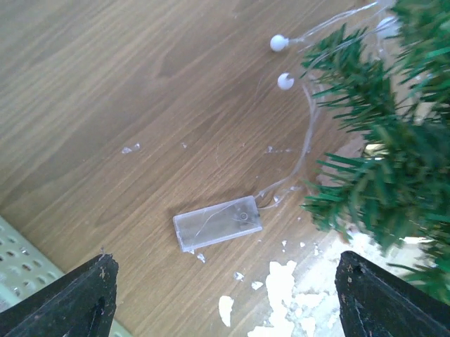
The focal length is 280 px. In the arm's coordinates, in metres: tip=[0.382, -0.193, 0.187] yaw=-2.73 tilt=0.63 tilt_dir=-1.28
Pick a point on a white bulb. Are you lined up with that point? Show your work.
White bulb: pixel (278, 42)
Going straight down, the gripper lands at: (210, 238)
Offset right in the picture ≈ 0.073 m
Offset up in the picture ≈ 0.199 m
Picture right, in the arm's axes = (cos(yaw), sin(yaw)) = (cos(-2.73), sin(-2.73)) = (-0.916, -0.400)
Picture up, in the arm's axes = (-sin(yaw), cos(yaw)) = (0.400, -0.916)
Move = offset right * picture right + offset up * picture up = 0.073 * (-0.916, -0.400) + 0.199 * (0.400, -0.916) = (0.013, -0.211) m
Goal = tip + move = (0.382, -0.193) + (0.013, -0.211) = (0.395, -0.404) m
Distance to move = sqrt(0.013^2 + (-0.211)^2) = 0.211 m
Lined up (within 0.02 m)? 0.211 >= 0.02, so no
